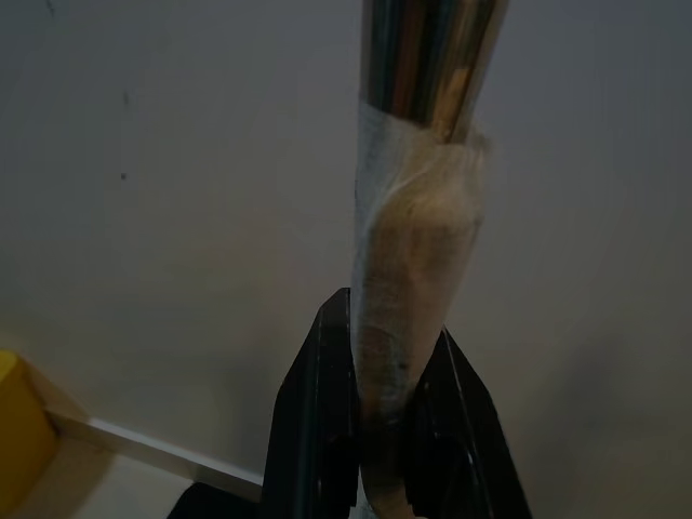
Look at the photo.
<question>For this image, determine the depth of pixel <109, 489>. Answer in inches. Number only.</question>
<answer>32.9</answer>
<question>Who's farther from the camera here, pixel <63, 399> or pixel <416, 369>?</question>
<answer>pixel <63, 399></answer>
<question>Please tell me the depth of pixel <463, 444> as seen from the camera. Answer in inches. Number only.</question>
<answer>2.5</answer>
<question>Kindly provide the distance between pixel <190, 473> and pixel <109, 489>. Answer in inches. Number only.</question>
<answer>6.3</answer>
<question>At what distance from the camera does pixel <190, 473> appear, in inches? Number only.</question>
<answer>32.8</answer>
